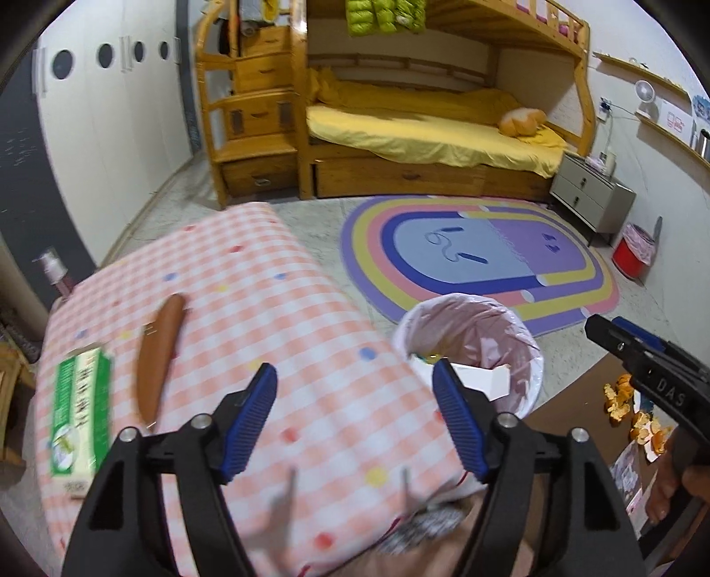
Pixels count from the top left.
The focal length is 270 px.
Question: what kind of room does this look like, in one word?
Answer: bedroom

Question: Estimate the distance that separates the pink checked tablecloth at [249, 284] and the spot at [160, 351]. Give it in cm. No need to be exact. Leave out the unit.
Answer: 12

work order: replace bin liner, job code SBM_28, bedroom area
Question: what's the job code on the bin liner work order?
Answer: the job code is SBM_28.

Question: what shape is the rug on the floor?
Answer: it's an oval.

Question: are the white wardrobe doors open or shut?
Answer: they look shut.

